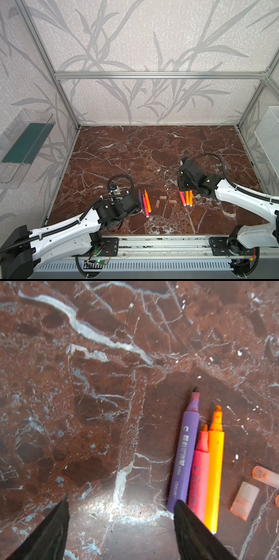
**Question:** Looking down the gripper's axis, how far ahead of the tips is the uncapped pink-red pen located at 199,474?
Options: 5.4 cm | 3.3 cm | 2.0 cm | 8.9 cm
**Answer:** 5.4 cm

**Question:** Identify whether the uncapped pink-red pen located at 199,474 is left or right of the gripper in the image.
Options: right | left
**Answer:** right

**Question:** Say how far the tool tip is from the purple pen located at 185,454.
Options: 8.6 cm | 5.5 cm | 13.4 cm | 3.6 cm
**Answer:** 8.6 cm

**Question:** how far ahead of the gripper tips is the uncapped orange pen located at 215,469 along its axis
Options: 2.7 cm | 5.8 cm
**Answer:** 5.8 cm

